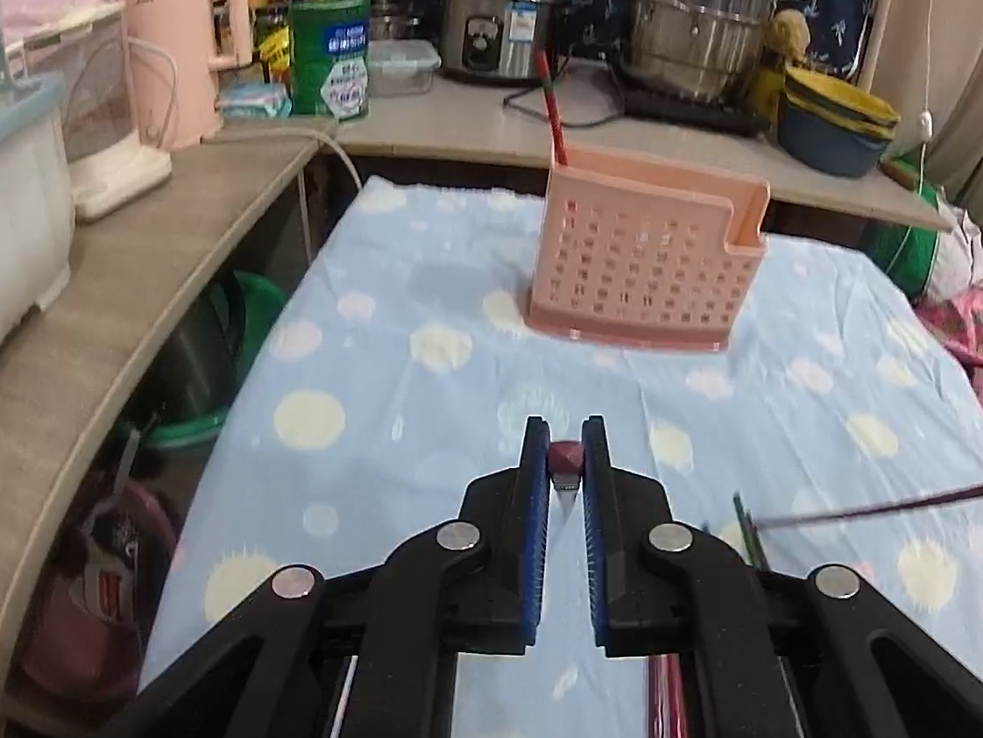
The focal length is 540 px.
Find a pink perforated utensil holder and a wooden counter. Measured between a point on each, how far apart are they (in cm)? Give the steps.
Pink perforated utensil holder: at (647, 271), depth ~ 41.5 cm
Wooden counter: at (125, 284), depth ~ 34.5 cm
Gap across the image ~ 43.6 cm
Depth gap = 41.5 - 34.5 = 7.0 cm
Straight-line distance = sqrt(gap across the image**2 + depth gap**2) = sqrt(43.6**2 + 7.0**2) = 44.2 cm
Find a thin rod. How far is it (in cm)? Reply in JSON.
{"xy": [903, 506], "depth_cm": 33.7}
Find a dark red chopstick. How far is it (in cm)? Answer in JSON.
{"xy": [565, 457], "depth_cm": 12.1}
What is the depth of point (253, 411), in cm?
33.0
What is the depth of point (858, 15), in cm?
101.8
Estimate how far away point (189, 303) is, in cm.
36.4
